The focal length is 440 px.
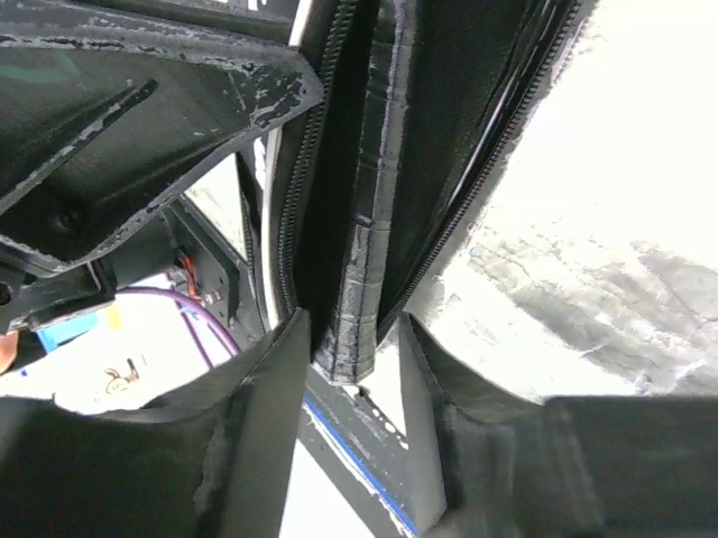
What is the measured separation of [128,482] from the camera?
0.153 feet

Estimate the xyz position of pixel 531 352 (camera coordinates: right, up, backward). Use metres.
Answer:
(0.061, -0.032, -0.165)

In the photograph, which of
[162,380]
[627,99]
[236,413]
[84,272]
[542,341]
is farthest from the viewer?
[162,380]

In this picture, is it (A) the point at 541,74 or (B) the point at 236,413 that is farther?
(A) the point at 541,74

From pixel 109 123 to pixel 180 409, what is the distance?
0.07 meters

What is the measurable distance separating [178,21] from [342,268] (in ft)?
0.24

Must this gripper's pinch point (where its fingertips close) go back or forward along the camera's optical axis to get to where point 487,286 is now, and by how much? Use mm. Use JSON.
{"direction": "forward", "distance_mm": 20}

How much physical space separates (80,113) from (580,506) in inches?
4.41

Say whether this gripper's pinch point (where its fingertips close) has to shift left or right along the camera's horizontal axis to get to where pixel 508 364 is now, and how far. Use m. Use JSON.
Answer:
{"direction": "right", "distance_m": 0.061}

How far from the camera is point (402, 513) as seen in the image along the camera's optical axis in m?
0.28

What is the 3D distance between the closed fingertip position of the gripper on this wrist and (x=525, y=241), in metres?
0.07

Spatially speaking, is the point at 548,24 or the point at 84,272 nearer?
the point at 548,24

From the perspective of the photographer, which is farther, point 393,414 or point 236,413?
point 393,414

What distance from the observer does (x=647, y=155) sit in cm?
11.5

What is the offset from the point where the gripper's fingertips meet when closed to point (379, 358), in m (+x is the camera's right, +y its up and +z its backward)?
(0.012, -0.031, -0.091)

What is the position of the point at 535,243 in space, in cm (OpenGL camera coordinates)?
(5.7, 0.8, -14.8)

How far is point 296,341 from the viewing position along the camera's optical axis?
12.6 centimetres

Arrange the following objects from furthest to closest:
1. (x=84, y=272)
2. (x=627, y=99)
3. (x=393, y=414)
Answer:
(x=84, y=272) → (x=393, y=414) → (x=627, y=99)

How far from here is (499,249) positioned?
159 millimetres

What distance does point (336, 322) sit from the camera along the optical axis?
0.14m

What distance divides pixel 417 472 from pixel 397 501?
8.53 inches

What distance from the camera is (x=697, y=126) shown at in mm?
105

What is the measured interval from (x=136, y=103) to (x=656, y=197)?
13.1 centimetres

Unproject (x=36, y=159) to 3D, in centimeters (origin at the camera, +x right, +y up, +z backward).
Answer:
(-7.2, 2.3, -9.5)

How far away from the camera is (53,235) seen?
0.11m

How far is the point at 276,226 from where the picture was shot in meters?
0.13

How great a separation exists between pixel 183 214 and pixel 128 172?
276mm
